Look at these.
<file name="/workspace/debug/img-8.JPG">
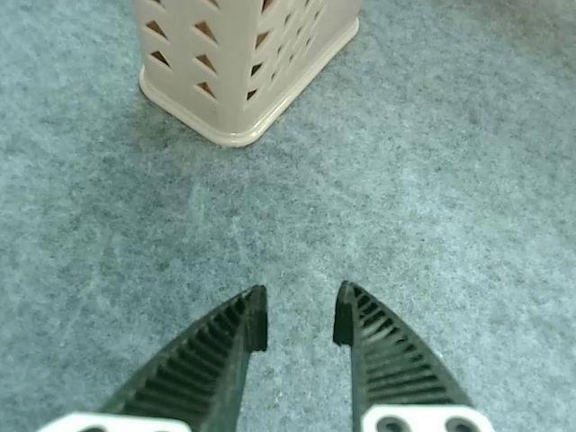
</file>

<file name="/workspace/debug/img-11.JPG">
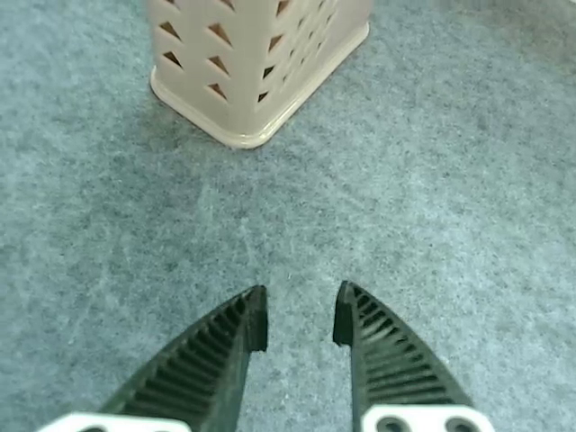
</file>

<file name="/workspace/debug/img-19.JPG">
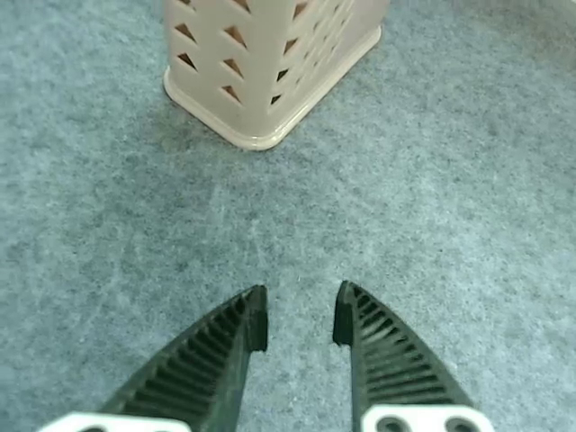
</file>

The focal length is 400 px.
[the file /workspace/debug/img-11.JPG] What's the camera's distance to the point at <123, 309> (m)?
The photo places the point at <123, 309> at a depth of 0.163 m.
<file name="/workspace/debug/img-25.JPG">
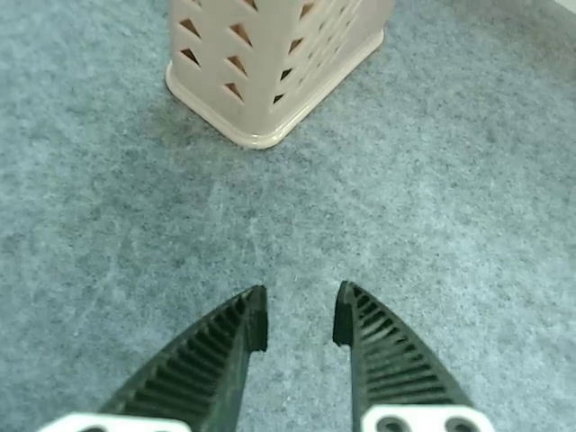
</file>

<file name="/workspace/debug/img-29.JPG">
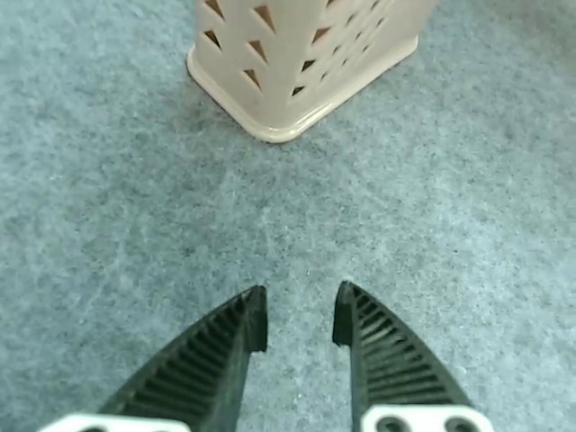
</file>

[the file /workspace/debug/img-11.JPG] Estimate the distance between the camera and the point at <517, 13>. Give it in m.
The camera is separated from the point at <517, 13> by 0.318 m.
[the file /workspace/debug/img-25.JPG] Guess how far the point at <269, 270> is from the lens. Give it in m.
The estimated depth of the point at <269, 270> from the camera is 0.183 m.
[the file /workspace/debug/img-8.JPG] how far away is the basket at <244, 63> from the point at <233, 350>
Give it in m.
The vector from the point at <233, 350> to the basket at <244, 63> has a length of 0.114 m.
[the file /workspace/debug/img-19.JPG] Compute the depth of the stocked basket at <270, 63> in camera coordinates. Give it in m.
The scene depth at the stocked basket at <270, 63> is 0.163 m.
